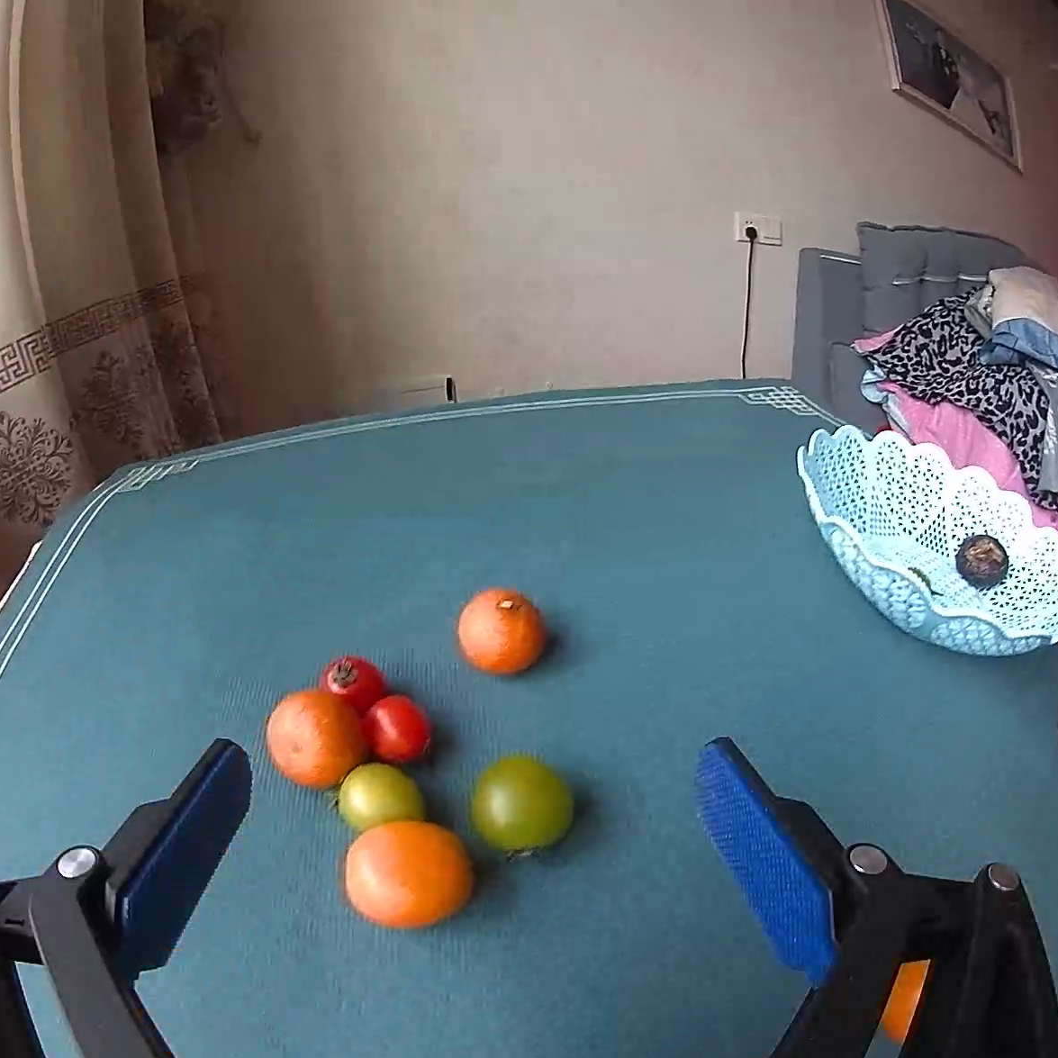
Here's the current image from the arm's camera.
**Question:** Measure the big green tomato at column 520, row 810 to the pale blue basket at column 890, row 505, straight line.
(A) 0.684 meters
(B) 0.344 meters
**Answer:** (B)

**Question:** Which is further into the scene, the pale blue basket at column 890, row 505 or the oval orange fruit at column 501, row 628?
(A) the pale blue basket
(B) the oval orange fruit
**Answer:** (A)

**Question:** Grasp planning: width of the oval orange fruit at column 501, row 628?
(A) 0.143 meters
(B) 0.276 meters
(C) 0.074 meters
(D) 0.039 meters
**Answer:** (D)

